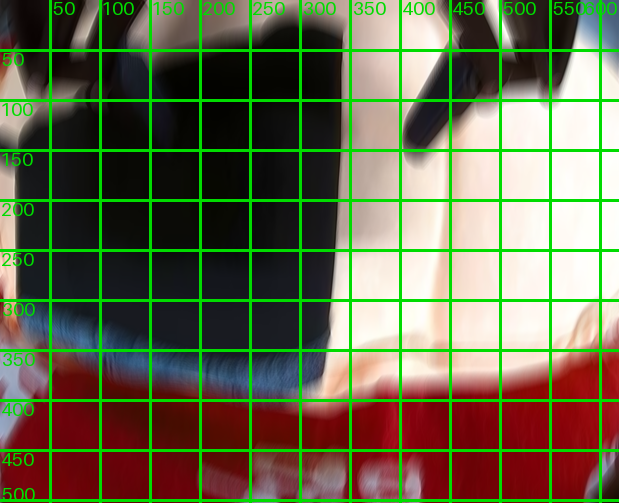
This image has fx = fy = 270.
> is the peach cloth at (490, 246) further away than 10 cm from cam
yep
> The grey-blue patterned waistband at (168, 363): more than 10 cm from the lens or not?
yep
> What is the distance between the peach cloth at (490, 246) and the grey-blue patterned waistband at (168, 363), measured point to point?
~29.4 cm
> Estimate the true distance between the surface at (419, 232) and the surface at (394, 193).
~3.6 cm
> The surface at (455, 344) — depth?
~20.5 cm
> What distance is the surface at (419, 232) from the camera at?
~19.1 cm
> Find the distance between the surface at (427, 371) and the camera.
~20.2 cm
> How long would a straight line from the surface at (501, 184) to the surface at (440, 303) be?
~11.4 cm
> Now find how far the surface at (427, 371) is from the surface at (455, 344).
~3.6 cm
